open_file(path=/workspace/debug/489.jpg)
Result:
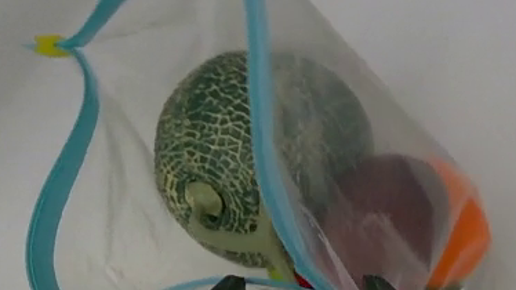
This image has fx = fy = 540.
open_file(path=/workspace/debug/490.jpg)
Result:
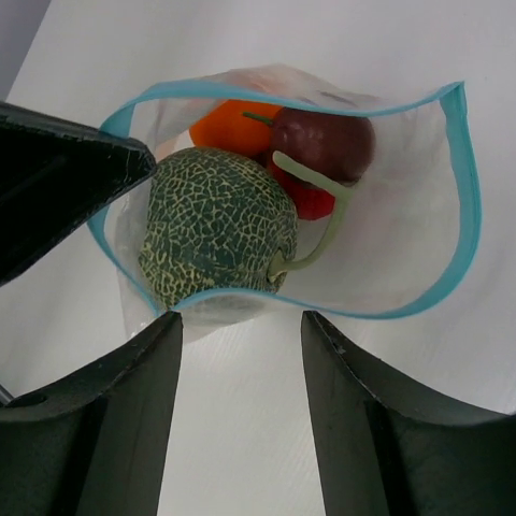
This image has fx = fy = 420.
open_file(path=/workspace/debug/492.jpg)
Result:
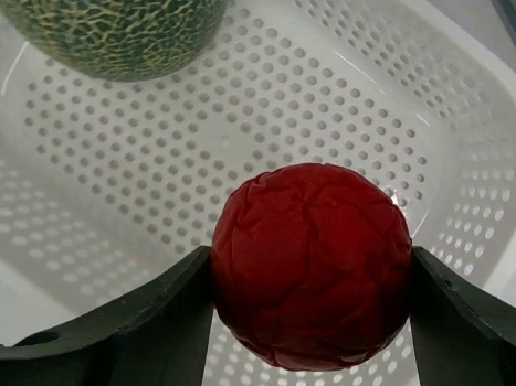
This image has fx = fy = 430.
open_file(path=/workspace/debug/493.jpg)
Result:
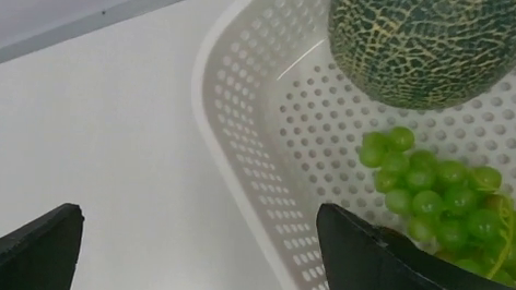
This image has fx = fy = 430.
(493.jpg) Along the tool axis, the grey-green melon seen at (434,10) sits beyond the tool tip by 11.9 centimetres.
